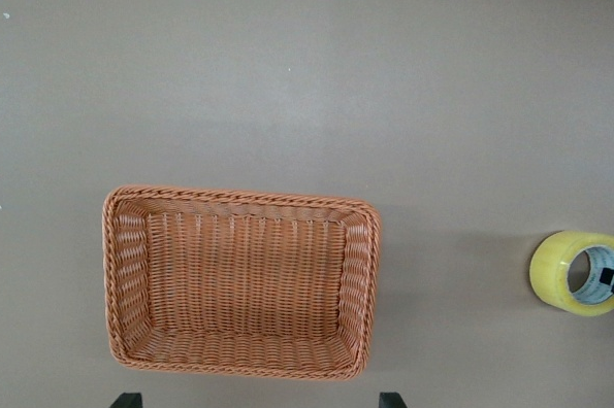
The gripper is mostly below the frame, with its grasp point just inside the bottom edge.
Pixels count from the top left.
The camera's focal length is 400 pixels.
left or right for the brown wicker basket near [238, 282] -> left
What is the remaining forward travel for the fingers to reach the brown wicker basket near [238, 282] (centimeters)? Digits only. -> 40.4
